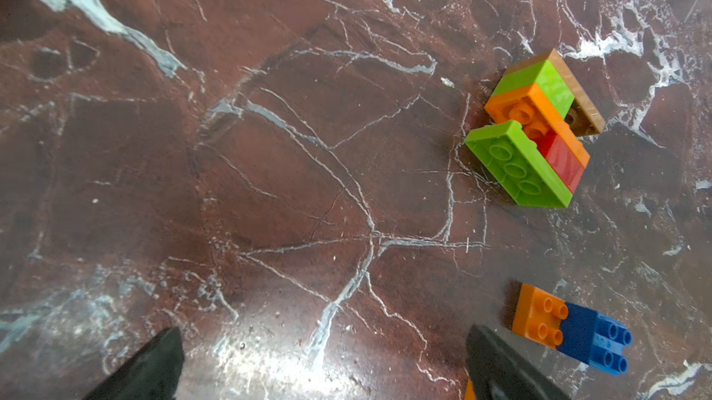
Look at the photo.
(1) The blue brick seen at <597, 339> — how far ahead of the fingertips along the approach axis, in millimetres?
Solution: 60 millimetres along the approach axis.
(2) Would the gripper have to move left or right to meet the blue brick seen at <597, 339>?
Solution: Pretty sure it's right.
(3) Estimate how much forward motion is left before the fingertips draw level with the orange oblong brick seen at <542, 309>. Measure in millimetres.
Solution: 72 millimetres forward.
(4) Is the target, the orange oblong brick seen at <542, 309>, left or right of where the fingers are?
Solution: From what I can see, right.
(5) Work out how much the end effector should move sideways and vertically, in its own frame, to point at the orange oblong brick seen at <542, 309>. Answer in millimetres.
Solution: It's 144 millimetres right and 75 millimetres down.
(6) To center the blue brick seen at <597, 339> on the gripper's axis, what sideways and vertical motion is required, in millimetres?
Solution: It's 175 millimetres right and 85 millimetres down.
